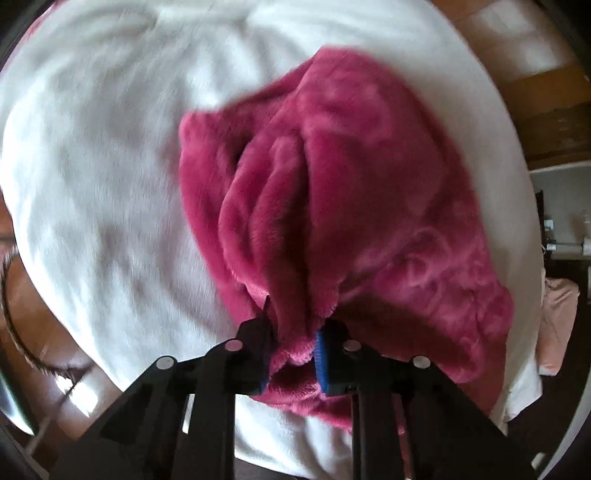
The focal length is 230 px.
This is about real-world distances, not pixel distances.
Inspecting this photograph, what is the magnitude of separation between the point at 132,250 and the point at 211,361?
0.13 m

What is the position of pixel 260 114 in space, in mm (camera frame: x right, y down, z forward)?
(-23, -94, 145)

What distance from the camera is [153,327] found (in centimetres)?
14.5

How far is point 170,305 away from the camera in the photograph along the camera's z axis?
0.490 feet

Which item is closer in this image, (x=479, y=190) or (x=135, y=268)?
(x=135, y=268)

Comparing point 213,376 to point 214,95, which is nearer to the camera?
point 213,376

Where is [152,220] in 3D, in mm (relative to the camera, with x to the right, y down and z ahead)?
(-107, -19, 151)

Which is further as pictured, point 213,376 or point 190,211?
point 190,211

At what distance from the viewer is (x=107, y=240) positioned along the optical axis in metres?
0.14

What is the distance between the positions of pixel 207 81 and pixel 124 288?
0.19m

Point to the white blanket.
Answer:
(92, 184)

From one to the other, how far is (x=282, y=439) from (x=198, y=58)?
37.9 cm

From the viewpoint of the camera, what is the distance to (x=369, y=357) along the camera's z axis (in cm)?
7.4

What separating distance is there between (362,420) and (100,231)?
0.20 meters

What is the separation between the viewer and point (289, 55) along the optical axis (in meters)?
0.17

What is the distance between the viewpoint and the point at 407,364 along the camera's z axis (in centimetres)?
6.9

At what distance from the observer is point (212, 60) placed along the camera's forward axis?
155mm

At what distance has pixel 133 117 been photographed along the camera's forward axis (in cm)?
13.3
